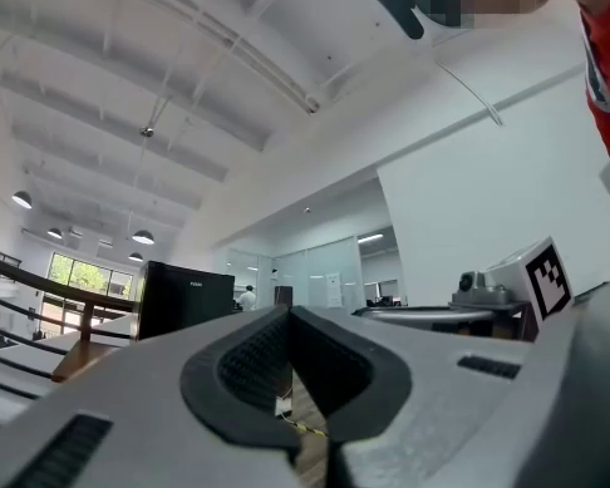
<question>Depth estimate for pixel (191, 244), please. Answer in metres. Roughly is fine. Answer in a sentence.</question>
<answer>It's roughly 4.5m from the lens.</answer>
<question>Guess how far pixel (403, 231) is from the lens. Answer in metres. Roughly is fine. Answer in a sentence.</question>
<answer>It's about 1.4m away.</answer>
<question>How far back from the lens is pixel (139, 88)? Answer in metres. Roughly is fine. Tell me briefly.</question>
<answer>Somewhere near 1.5m.</answer>
